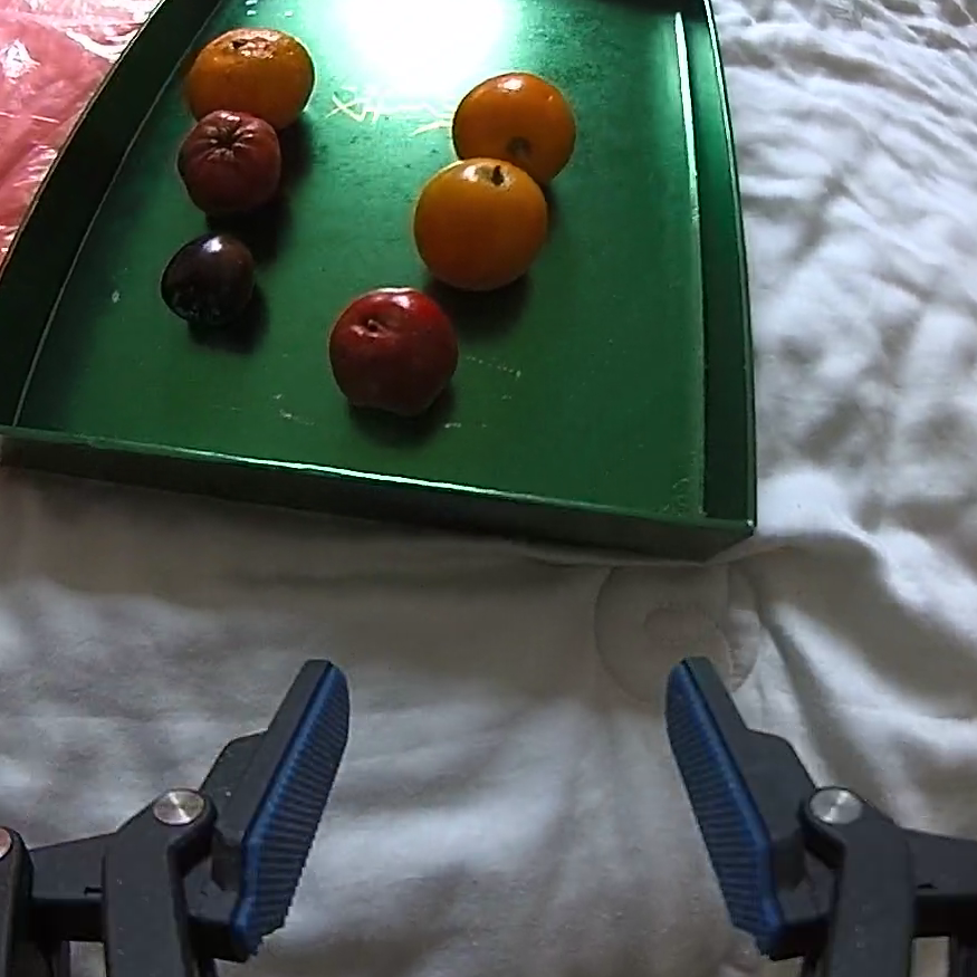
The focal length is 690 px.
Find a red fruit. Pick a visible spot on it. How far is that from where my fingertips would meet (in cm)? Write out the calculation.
Where the fingertips would meet: at (512, 684), depth ≈ 12.9 cm
Red fruit: at (393, 342), depth ≈ 16.1 cm
Ahead = object depth - fingertip depth = 16.1 - 12.9 = 3.2 cm
Right of the fingertips ≈ -2.8 cm
Down from the fingertips ≈ -7.3 cm
Distance = sqrt(ahead^2 + right^2 + down^2) = sqrt(3.2^2 + (-2.8)^2 + (-7.3)^2) = 8.4 cm
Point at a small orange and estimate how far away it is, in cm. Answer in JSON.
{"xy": [250, 70], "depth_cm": 18.1}
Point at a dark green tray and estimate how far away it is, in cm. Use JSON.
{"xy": [592, 413], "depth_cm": 19.4}
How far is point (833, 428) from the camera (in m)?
0.192
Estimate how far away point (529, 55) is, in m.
0.236
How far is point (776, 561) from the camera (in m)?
0.185
